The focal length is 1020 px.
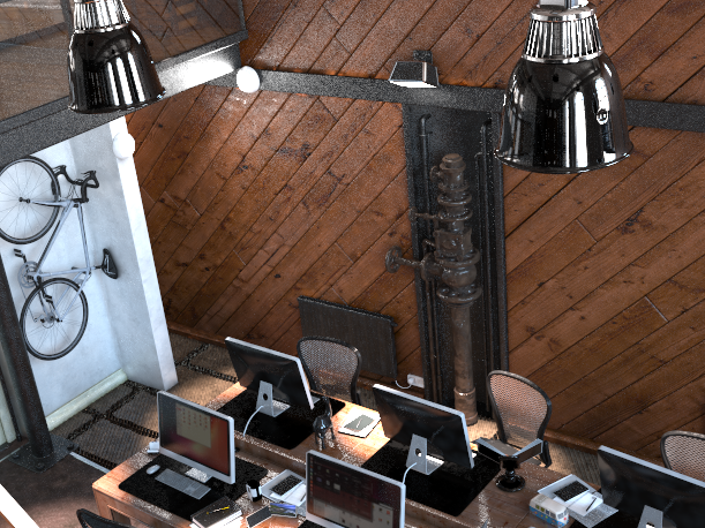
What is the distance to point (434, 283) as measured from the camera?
8441 mm

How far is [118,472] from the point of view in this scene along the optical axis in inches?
284

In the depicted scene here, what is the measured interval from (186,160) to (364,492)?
14.7ft

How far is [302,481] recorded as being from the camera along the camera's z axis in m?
6.89

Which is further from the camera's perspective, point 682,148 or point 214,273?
point 214,273

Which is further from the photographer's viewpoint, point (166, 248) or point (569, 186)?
point (166, 248)

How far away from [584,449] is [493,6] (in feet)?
11.5

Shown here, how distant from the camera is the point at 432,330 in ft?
28.3

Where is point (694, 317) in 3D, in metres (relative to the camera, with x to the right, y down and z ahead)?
(2.38, 0.38, 7.19)

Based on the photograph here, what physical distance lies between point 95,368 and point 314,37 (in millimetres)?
3776

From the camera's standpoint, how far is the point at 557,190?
24.3 feet

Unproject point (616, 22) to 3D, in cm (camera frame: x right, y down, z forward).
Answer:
(169, -155, 666)

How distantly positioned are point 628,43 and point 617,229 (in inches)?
52.0

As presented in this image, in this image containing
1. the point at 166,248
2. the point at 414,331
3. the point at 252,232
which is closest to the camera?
the point at 414,331

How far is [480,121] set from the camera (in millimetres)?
7781

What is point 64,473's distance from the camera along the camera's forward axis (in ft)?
27.9

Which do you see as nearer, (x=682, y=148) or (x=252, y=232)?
(x=682, y=148)

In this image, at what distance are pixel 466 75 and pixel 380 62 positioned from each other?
75 centimetres

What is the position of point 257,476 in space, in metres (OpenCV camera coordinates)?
(-0.65, 1.47, 7.00)

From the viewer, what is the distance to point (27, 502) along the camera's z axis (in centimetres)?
819

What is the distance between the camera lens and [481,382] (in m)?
8.85

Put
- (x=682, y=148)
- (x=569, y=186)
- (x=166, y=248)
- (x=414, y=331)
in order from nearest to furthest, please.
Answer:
(x=682, y=148)
(x=569, y=186)
(x=414, y=331)
(x=166, y=248)

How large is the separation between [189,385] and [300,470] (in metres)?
2.89
